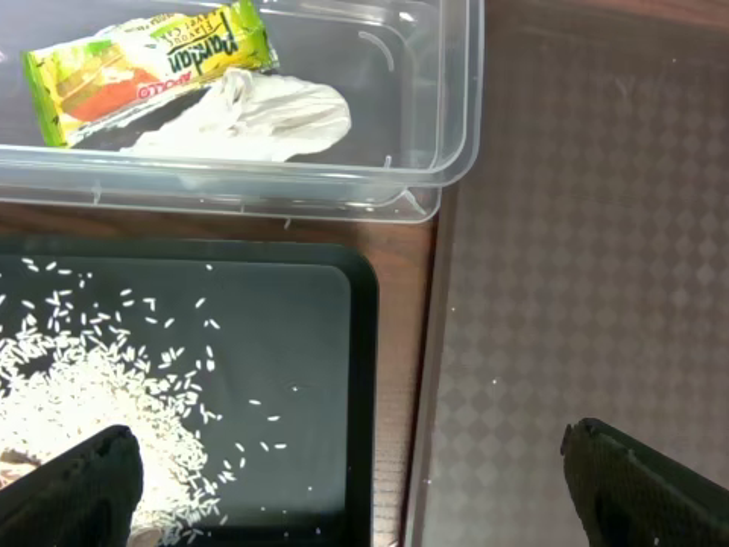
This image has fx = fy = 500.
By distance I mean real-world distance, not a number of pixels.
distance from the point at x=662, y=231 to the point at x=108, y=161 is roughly 33.7 cm
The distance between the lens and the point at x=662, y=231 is 33.7 cm.
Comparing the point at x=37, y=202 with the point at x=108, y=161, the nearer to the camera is the point at x=108, y=161.
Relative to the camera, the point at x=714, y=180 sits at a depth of 34.4 cm.
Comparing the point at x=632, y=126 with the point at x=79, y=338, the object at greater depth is the point at x=632, y=126.
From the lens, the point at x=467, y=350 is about 31.3 cm away.
